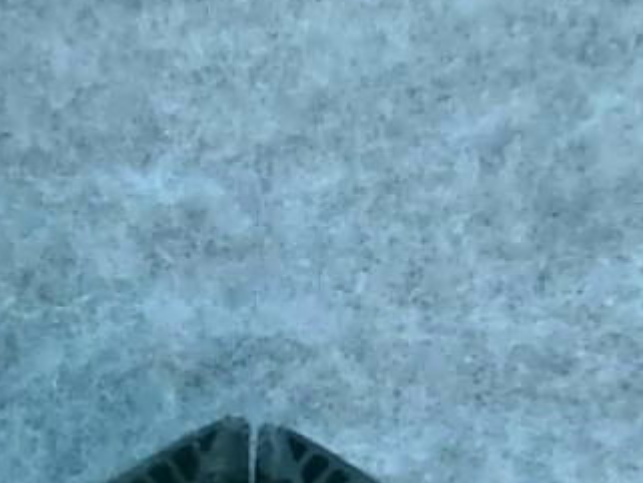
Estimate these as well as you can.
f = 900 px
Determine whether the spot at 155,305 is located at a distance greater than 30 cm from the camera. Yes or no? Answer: No.
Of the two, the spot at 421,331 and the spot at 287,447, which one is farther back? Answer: spot at 421,331
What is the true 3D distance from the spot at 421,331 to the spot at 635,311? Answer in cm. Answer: 3.2
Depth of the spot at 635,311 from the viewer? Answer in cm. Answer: 13.8
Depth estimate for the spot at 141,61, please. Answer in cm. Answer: 15.3
